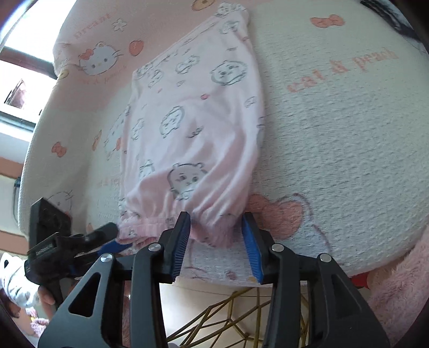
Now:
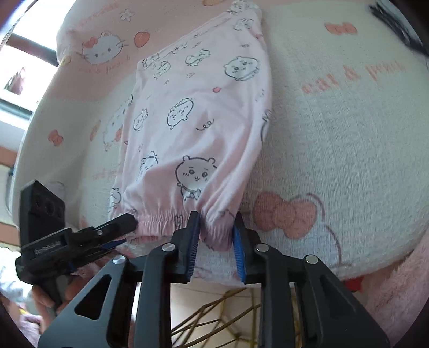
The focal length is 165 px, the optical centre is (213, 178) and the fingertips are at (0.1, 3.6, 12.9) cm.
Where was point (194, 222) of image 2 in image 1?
[183, 224]
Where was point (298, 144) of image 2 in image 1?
[283, 144]
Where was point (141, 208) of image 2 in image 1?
[141, 212]
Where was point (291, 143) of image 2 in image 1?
[276, 144]
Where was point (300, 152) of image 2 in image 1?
[286, 153]
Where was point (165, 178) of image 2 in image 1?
[160, 185]
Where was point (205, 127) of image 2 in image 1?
[194, 134]
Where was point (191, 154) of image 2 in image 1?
[182, 161]
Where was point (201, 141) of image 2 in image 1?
[192, 148]
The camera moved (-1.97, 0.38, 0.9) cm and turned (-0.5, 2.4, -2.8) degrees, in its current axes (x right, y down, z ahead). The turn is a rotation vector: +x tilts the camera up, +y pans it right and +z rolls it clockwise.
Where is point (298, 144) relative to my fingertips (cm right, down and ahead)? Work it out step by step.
Same point in image 1: (283, 144)
Lens distortion: too large to triangulate
Depth ≈ 12.5 cm
Right of the camera ≈ 7.2 cm
Down from the camera ≈ -2.9 cm
Offset = (right, down, depth) - fingertips = (7.2, -2.9, 12.5) - (0.1, 3.6, 12.9) = (7.1, -6.5, -0.4) cm
Between the fingers? no
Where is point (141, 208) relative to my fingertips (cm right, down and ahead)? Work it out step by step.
Same point in image 1: (141, 212)
Lens distortion: too large to triangulate
Depth ≈ 16.6 cm
Right of the camera ≈ -7.9 cm
Down from the camera ≈ 3.2 cm
Offset = (right, down, depth) - fingertips = (-7.9, 3.2, 16.6) - (0.1, 3.6, 12.9) = (-8.0, -0.4, 3.7) cm
Between the fingers? no
